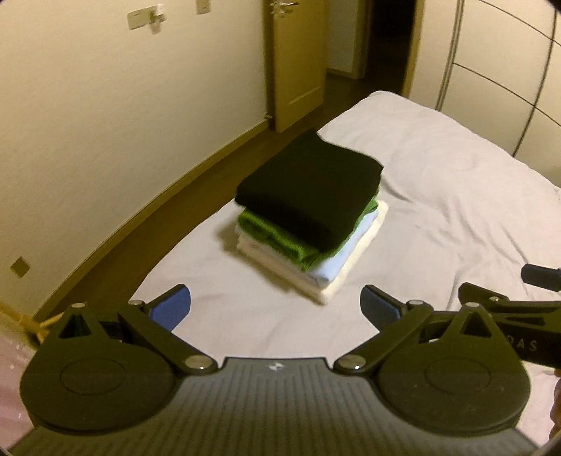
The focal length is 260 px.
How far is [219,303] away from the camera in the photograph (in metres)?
0.46

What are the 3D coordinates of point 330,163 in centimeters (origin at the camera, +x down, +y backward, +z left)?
(-12.0, -49.2, -9.7)

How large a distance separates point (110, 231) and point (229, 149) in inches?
36.79

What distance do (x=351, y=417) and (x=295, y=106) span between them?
207.6 cm

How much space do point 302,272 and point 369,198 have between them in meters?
0.19

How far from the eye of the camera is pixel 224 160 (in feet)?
5.48

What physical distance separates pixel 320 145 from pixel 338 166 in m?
0.07

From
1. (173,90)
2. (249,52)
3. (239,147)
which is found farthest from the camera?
(239,147)

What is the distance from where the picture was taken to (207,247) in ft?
1.73

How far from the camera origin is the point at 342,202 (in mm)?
433

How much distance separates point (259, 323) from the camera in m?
0.44

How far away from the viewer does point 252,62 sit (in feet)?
4.73

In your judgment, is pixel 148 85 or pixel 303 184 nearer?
pixel 303 184

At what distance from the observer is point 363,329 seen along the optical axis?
44.6cm

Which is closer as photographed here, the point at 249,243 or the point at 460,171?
the point at 249,243

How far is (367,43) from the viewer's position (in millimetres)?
2489

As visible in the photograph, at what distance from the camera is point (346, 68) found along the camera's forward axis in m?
2.72

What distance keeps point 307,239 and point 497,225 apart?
2.173 feet

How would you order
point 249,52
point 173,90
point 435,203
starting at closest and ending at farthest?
point 435,203, point 173,90, point 249,52

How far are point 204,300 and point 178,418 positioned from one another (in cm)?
44.6

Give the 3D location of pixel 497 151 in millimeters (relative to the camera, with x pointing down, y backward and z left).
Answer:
(-363, -901, -1052)

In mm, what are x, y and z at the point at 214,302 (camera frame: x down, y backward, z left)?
(142, -458, 122)

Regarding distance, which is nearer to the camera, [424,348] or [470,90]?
[424,348]
